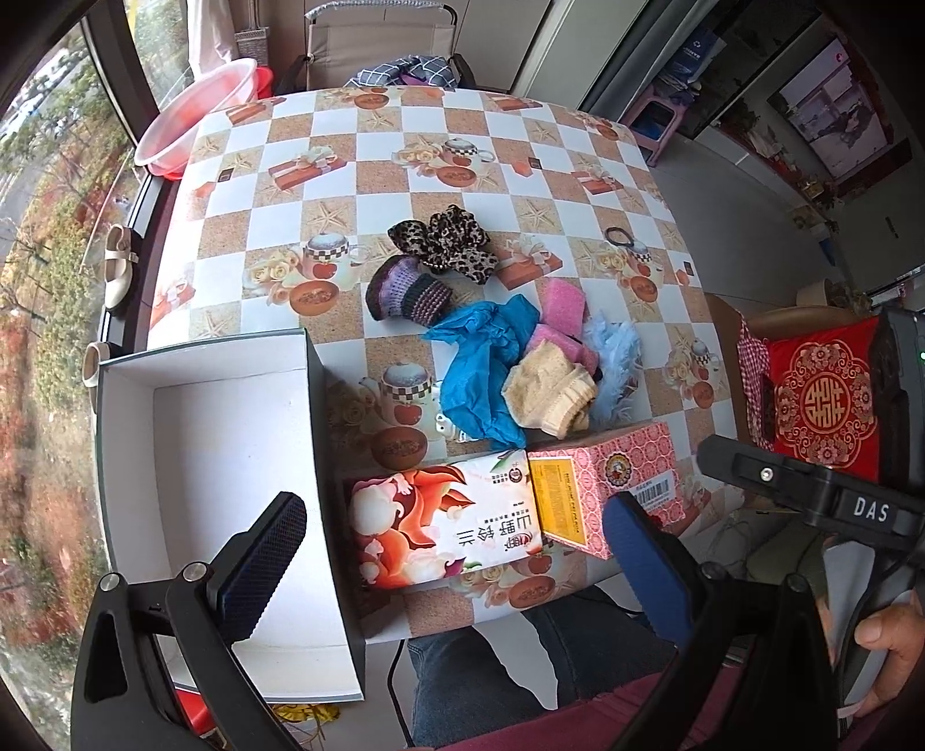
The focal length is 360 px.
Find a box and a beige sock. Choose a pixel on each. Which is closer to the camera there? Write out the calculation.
Box: pixel (576, 475), depth ≈ 22.0 cm
Beige sock: pixel (547, 389), depth ≈ 26.8 cm
Compare the depths: 22.0 < 26.8
Answer: box
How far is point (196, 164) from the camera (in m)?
0.32
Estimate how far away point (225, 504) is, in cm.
27.7
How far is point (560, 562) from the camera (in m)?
0.33
